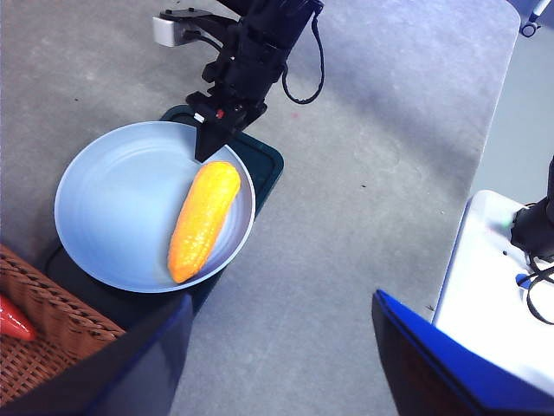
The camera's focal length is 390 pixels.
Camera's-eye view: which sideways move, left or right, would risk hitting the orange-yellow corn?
left
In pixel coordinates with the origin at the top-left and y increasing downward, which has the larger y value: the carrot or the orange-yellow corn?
the carrot
